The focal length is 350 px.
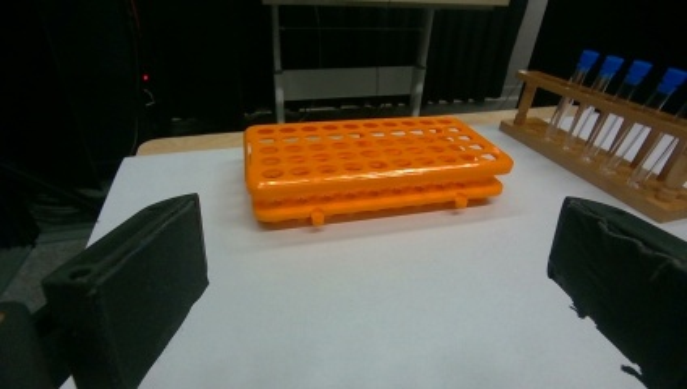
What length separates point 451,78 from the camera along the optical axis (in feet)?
8.185

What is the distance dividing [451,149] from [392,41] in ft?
6.690

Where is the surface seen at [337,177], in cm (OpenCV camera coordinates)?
(-0.5, -1.5, 29.1)

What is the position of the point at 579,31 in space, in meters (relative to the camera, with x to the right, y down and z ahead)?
(0.836, -0.581, 1.238)

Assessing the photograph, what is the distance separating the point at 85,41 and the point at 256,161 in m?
1.221

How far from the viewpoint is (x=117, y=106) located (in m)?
1.259

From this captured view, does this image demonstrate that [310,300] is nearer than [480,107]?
Yes

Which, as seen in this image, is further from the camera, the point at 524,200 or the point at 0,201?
the point at 0,201

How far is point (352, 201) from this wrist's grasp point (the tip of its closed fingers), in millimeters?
193

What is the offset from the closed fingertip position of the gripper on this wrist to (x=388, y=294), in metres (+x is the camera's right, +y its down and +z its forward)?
(0.022, 0.062, 0.135)

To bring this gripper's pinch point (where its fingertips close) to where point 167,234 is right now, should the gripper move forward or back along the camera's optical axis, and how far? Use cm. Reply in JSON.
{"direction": "back", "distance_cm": 4.0}

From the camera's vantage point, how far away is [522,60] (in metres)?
2.633

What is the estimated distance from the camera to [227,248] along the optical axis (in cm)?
28.1

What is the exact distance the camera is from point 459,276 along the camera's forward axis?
26.6 cm

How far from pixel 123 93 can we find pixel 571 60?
1.640 meters

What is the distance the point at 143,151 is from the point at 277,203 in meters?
0.275

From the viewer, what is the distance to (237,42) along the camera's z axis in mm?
1501

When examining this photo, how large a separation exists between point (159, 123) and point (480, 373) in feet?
6.270

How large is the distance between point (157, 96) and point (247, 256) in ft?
6.152

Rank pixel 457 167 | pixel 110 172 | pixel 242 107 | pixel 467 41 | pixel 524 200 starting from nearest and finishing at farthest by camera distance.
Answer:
1. pixel 457 167
2. pixel 524 200
3. pixel 110 172
4. pixel 242 107
5. pixel 467 41

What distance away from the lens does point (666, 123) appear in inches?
12.70

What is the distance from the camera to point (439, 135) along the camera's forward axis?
1.220 ft

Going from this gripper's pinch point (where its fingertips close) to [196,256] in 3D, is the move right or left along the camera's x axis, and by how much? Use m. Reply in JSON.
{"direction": "left", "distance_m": 0.044}

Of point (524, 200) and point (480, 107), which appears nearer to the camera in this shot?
point (524, 200)

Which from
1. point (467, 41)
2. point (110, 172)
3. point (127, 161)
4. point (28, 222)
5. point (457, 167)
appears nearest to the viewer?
point (457, 167)

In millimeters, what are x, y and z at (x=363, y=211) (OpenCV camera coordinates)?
(19, 15, 332)

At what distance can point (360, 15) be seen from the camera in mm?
1992
